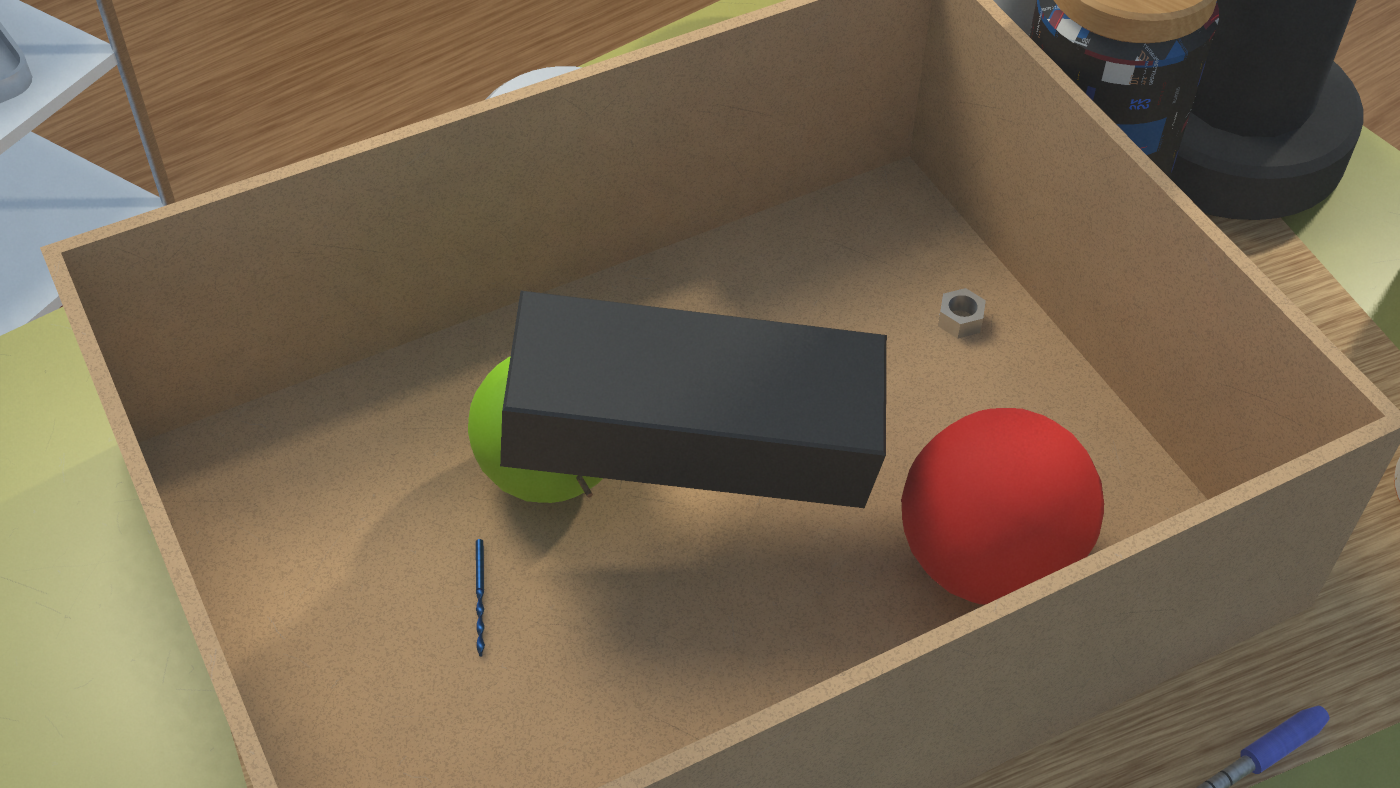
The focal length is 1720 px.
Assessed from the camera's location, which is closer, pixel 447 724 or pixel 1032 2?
pixel 447 724

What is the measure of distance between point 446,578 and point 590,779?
0.351ft

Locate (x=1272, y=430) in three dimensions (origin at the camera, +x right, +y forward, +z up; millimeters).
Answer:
(220, 662, -14)

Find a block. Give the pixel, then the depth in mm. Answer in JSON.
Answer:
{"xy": [695, 400], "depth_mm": 627}

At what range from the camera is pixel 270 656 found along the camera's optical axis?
66.8cm

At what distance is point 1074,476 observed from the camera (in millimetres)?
640

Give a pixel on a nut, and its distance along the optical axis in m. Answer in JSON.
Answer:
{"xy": [962, 304], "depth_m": 0.782}

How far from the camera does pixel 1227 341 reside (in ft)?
2.19

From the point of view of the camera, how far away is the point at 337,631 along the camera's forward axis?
676 millimetres

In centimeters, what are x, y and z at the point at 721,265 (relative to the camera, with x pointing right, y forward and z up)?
(1.0, 80.2, 6.0)

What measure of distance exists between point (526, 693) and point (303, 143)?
4.833ft

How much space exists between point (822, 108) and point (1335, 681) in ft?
1.09

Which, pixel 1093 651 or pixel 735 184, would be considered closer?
pixel 1093 651

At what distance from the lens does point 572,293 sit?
0.79 metres

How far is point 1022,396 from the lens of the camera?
75.4cm

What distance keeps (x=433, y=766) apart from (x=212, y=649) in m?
0.13

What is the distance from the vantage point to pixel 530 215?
0.75 m

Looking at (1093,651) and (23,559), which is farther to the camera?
(23,559)

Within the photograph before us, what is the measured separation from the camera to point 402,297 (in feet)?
2.45
